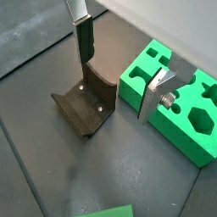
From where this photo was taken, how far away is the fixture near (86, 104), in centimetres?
34 centimetres.

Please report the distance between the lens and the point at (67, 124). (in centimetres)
33 centimetres.

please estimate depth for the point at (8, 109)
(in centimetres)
34 centimetres.

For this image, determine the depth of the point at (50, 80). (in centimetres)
39 centimetres.

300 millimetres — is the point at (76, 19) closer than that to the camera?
Yes.

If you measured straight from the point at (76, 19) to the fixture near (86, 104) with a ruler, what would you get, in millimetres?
214 millimetres.

